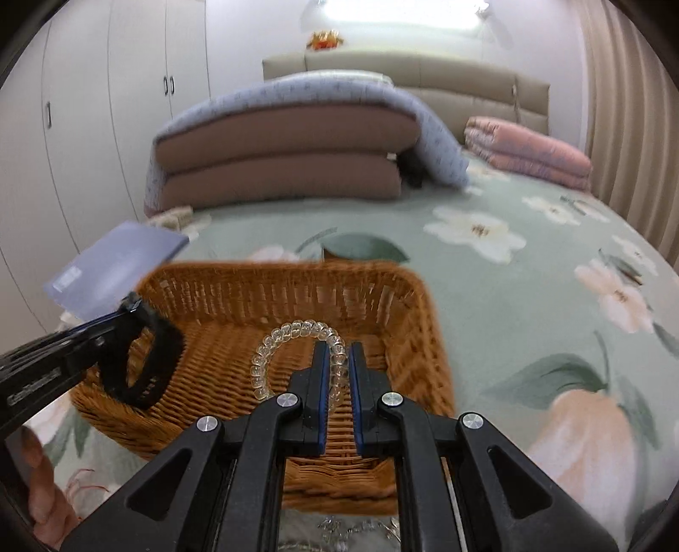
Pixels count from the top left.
**Estimate the distance that separates the point at (x=437, y=99) and the point at (x=383, y=191). Answer in centimeters. No need to be exact. Write numbers in words.**
one hundred eighteen centimetres

**Estimate the distance that separates the point at (x=392, y=198) and the point at (x=163, y=439). Answer in centimeters. No need to be exact. Write numbers in words.**
fifty-five centimetres

**Estimate the distance that separates the point at (x=432, y=362) and the point at (x=326, y=370). Answer in centimeters. No need to be exact. Write numbers in words.**
eight centimetres

**Find the distance between the point at (x=432, y=362) and the camera. Answer in centimeters. No need to be exact. Write numbers in words.**
fourteen centimetres

**Can you see whether the point at (x=163, y=439) or the point at (x=383, y=191) is farther from the camera?**
the point at (x=383, y=191)

**Work out how far the point at (x=437, y=99) is from the camera's viewpoint. Answer in centimeters. No need to be exact. Write numbers in words.**
one hundred sixteen centimetres

**Which one's further back, the point at (x=518, y=258) or the point at (x=326, y=370)?**
the point at (x=518, y=258)

